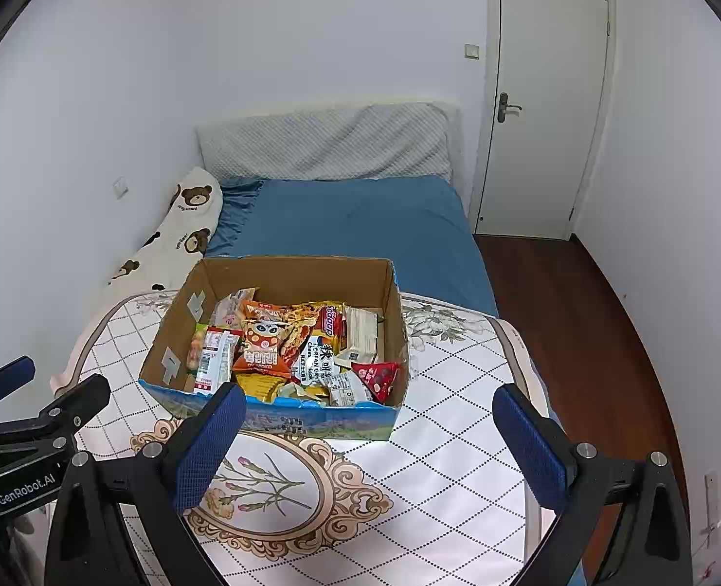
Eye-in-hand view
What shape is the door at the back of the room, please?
Tall and rectangular
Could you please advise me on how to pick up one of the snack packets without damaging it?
Grip the packet gently by its edge and lift it straight up, so the contents aren't crushed.
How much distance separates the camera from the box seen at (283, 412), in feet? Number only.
1.0
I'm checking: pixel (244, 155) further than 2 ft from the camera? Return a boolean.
True
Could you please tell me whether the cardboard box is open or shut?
It is open at the top
